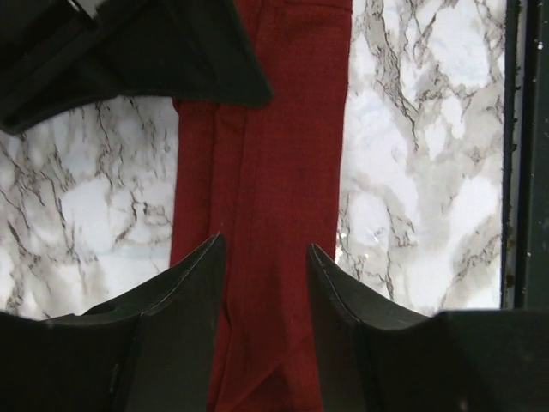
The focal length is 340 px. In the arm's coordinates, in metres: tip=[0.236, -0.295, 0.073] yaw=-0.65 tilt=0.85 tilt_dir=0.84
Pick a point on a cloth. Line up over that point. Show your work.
Cloth: pixel (258, 172)
Where the gripper would land: (259, 241)
Gap right in the image ≈ -0.001 m
Gap up in the image ≈ 0.039 m
Image right, in the arm's axes = (cos(yaw), sin(yaw)) = (cos(-0.65), sin(-0.65)) = (0.796, -0.605)
Image up, in the arm's axes = (-sin(yaw), cos(yaw)) = (0.605, 0.796)
Move = gap right × image right + gap up × image up = -0.001 × (0.796, -0.605) + 0.039 × (0.605, 0.796) = (0.023, 0.032) m
Target = tip + move = (0.236, -0.295) + (0.023, 0.032) = (0.259, -0.263) m
Distance to move = √(0.023² + 0.032²) = 0.039 m
Lined up before the move (within 0.02 m)? 0.039 ≥ 0.02, so no
